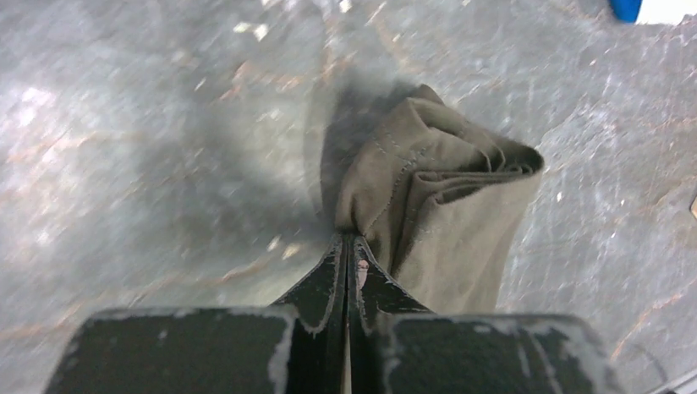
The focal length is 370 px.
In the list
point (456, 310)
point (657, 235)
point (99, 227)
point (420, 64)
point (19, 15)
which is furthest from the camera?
point (657, 235)

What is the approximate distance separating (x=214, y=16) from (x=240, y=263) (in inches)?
3.27

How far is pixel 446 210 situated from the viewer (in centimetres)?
15.2

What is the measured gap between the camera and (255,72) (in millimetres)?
119

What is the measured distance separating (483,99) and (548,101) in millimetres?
46

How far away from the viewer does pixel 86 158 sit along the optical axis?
0.106m

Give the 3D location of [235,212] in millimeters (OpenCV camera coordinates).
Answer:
(-40, 6, 129)

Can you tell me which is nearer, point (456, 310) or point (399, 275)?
point (399, 275)

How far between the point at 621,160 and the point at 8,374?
0.313 m

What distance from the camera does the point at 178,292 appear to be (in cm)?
12.8

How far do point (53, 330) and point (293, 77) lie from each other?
111 millimetres

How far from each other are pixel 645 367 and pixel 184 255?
44.3 cm

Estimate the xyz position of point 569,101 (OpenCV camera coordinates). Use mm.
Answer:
(118, -51, 192)

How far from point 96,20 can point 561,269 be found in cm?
26.4

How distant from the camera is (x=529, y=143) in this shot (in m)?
0.187

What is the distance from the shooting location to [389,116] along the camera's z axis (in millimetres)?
144

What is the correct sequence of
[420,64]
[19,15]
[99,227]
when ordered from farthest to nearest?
[420,64] → [99,227] → [19,15]

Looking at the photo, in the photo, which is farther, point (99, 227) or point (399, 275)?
point (399, 275)

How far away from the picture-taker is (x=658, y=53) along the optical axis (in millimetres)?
216

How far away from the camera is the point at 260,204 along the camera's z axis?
0.435 feet

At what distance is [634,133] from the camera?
22.9 cm

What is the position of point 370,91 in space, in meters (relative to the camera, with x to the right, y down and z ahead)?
(0.008, -0.040, 0.139)
